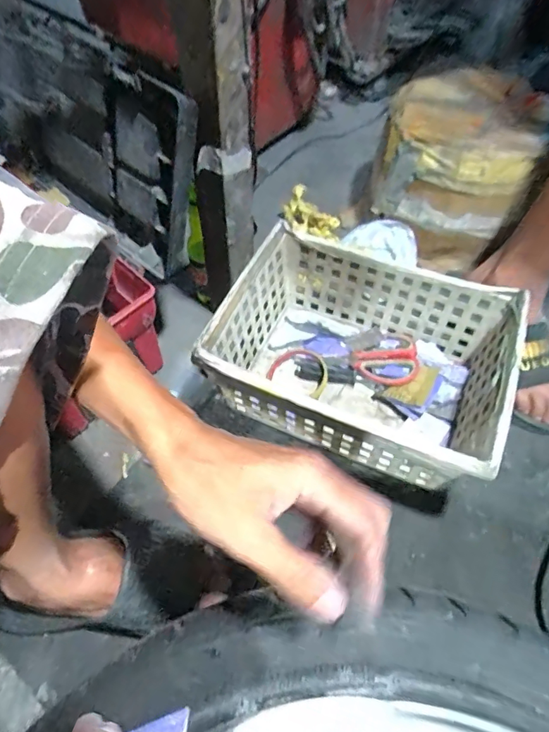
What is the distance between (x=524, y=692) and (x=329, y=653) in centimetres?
11.8

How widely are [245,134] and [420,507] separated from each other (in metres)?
0.475

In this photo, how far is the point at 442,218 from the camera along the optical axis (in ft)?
2.281

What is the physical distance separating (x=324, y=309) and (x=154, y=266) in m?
0.263

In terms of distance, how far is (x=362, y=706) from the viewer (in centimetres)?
26.0

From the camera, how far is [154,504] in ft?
1.850

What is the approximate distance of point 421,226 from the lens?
718 millimetres

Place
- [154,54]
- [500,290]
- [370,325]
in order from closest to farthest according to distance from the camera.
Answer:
[154,54]
[500,290]
[370,325]

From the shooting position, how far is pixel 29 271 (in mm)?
152

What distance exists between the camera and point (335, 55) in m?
1.063

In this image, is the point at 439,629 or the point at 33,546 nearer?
the point at 439,629

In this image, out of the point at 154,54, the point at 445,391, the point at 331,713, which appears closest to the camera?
the point at 331,713

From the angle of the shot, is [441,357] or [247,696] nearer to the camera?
[247,696]

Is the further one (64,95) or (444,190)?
(444,190)

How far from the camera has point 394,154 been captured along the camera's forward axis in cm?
68.4

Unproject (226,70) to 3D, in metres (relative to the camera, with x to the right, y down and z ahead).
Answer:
(-0.045, -0.275, 0.421)

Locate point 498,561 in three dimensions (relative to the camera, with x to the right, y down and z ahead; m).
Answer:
(0.254, 0.222, 0.514)

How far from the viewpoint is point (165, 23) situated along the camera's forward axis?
430 mm

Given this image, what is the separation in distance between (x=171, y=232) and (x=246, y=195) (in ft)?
0.396

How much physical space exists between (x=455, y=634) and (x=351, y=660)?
0.069 metres

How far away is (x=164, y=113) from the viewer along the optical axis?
1.460ft

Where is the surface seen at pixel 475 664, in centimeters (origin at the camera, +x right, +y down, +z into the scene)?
(12.6, 18.7, 28.4)

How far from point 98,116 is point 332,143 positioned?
0.632 meters
